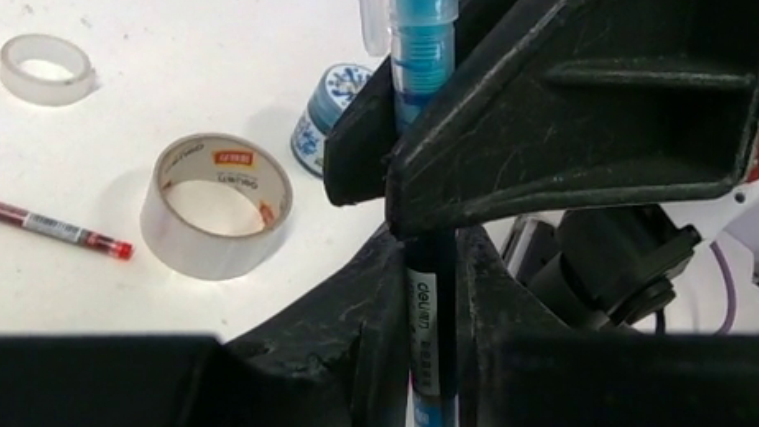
The estimated width of the larger tape roll at (222,158) is 8.0 cm.
Judging by eye, the larger tape roll at (222,158) is 43.7 cm from the camera.
